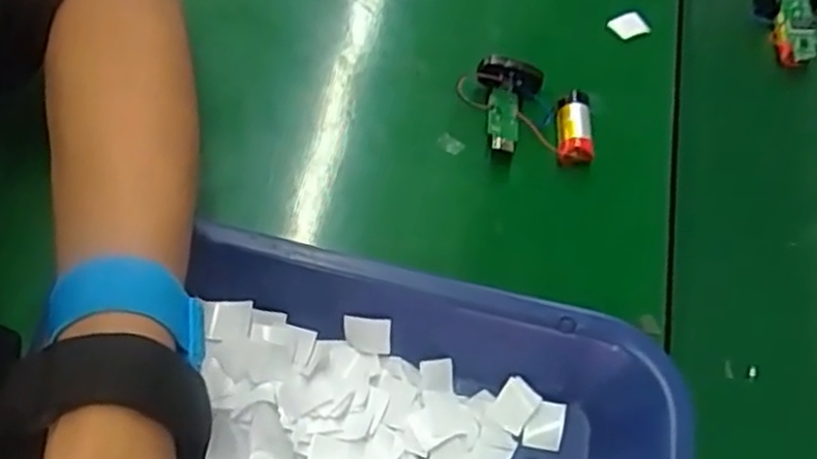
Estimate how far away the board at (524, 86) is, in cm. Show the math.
Edges: (462, 97), (589, 97)
Physical span ≈ 6.3 cm
Span in the image = 589 − 462 = 127 px
Focal length ≈ 790 px
Depth = focal length × physical span ÷ span in the image = 790 × 6.3 ÷ 127 = 39.2 cm
